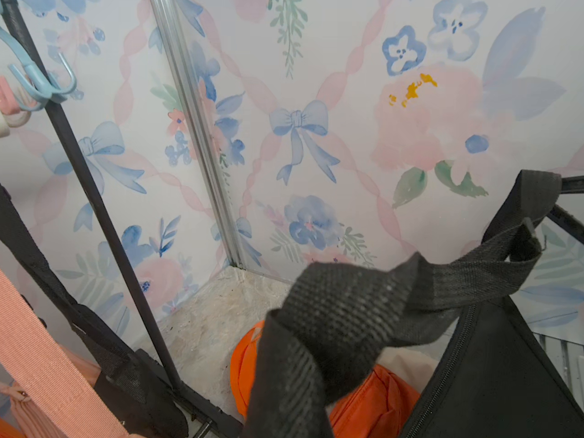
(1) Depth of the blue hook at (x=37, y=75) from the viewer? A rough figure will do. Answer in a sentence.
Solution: I'd estimate 325 millimeters.
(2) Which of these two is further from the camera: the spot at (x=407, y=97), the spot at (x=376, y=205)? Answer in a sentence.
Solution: The spot at (x=376, y=205) is deeper.
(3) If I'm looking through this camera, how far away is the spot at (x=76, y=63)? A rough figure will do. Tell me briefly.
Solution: Somewhere near 568 millimeters.
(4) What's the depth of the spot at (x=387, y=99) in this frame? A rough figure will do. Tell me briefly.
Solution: 502 millimeters.
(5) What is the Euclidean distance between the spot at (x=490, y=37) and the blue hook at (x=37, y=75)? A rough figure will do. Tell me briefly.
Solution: About 528 millimeters.
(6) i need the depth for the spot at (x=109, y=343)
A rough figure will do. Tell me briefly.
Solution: Looks like 313 millimeters.
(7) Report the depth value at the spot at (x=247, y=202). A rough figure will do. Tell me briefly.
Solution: About 820 millimeters from the camera.
